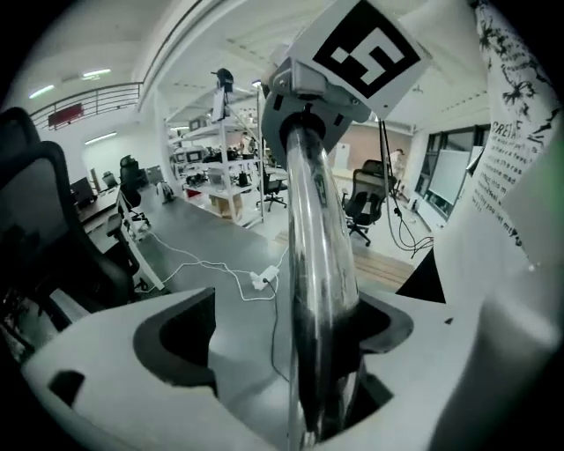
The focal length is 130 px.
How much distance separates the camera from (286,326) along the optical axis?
0.715 meters

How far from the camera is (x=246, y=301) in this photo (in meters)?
0.844

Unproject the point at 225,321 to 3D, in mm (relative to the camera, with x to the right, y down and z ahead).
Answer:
(-366, 627, 713)

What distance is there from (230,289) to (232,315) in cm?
21.0

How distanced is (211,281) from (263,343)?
0.621m

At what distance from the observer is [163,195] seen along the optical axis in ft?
7.030

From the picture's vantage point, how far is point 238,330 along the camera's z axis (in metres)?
0.670

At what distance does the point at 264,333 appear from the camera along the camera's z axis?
2.204 ft

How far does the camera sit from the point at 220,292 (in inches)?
35.00

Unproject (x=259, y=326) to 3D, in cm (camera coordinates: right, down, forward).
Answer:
(-13.8, 63.8, 70.8)

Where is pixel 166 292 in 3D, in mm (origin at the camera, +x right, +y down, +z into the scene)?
(-833, 498, 725)

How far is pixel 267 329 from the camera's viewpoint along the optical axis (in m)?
0.696

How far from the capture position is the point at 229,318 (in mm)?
732

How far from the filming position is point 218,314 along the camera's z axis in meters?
0.748

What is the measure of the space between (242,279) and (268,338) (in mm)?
482
